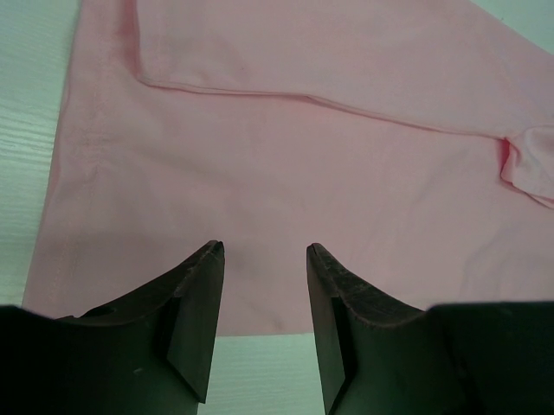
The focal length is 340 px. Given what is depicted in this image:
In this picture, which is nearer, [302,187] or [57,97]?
[57,97]

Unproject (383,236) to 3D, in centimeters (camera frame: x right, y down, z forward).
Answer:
(8.9, 2.1, 29.1)

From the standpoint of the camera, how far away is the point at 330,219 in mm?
265

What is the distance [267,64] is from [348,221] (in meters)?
0.133

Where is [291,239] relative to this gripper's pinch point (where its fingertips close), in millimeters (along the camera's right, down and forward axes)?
(15, 4, 100)

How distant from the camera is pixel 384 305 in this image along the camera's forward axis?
7.9cm

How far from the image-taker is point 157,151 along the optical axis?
20.2 centimetres

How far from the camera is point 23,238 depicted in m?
0.176

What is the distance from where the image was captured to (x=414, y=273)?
0.310m

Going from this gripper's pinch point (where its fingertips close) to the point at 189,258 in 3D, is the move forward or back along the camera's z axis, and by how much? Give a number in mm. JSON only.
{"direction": "back", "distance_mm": 29}

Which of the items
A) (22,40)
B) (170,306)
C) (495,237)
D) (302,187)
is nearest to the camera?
(170,306)

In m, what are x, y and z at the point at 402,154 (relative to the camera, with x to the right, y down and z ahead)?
(0.109, -0.051, 0.297)

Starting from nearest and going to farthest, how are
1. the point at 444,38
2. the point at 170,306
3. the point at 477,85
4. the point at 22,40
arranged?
the point at 170,306, the point at 22,40, the point at 444,38, the point at 477,85

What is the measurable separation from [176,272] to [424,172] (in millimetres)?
270

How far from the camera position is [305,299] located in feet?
0.846

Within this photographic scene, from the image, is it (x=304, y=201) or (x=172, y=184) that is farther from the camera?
(x=304, y=201)

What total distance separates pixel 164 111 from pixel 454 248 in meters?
0.294

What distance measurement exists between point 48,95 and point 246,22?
12.9 cm

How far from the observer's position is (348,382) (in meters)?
0.071

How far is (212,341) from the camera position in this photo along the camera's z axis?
0.127 meters

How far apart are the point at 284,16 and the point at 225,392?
266mm

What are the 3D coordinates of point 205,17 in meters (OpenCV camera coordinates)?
(-0.047, -0.123, 0.212)

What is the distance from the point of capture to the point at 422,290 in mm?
316

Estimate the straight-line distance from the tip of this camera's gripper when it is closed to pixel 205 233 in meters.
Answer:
0.082

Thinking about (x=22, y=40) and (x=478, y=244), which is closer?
(x=22, y=40)

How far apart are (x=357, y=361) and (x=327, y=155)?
21.1 centimetres

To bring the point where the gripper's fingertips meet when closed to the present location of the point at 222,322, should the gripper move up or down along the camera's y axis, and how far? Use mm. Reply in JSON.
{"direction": "down", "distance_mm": 58}
